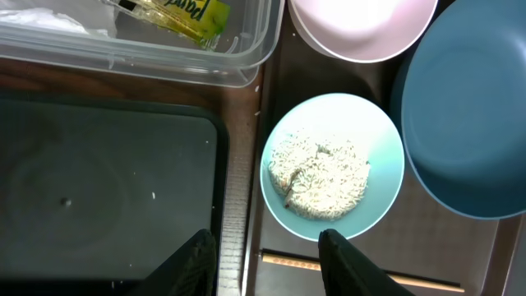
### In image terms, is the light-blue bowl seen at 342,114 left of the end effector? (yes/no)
no

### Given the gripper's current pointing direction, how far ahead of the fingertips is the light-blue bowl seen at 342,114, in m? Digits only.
0.148

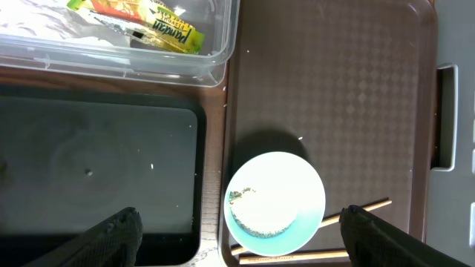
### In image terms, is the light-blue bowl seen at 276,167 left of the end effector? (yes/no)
no

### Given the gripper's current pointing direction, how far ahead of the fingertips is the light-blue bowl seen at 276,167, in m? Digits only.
0.186

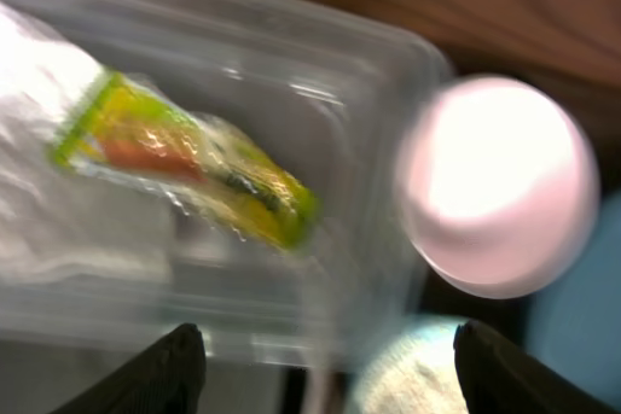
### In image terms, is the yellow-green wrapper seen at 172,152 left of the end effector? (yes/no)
yes

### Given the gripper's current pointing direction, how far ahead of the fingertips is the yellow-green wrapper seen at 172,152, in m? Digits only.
0.132

